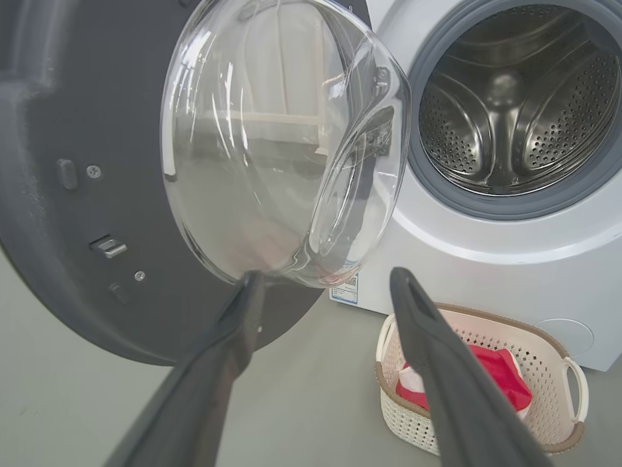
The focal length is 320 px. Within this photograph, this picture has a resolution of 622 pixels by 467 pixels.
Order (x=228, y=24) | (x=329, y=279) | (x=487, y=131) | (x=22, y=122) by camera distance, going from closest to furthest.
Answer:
(x=22, y=122)
(x=228, y=24)
(x=329, y=279)
(x=487, y=131)

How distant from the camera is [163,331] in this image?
0.832 ft

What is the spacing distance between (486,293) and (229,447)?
0.538 meters

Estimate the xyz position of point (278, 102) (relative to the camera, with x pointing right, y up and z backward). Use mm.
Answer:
(-27, 111, -274)

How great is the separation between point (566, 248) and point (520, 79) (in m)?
0.428

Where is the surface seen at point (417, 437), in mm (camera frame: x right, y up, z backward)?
(164, -315, -458)

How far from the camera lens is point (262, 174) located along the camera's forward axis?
269 mm

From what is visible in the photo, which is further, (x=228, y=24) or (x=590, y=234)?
(x=590, y=234)

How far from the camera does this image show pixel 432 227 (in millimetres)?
588

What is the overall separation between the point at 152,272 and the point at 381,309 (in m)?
0.580

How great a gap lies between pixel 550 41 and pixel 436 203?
0.424m

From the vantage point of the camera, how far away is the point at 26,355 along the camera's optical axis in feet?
2.341

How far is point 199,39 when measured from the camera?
22.3cm

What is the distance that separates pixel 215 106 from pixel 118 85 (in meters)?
0.063

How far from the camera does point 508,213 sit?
521 millimetres

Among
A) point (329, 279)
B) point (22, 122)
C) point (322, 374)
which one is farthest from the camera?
point (322, 374)

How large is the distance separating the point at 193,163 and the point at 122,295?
104mm

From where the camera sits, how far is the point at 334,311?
30.68 inches

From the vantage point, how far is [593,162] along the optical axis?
44.0 cm

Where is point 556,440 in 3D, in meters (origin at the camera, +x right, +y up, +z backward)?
(0.344, -0.290, -0.398)

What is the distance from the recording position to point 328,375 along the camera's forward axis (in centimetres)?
62.4

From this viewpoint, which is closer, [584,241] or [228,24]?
[228,24]

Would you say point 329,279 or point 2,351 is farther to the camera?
point 2,351
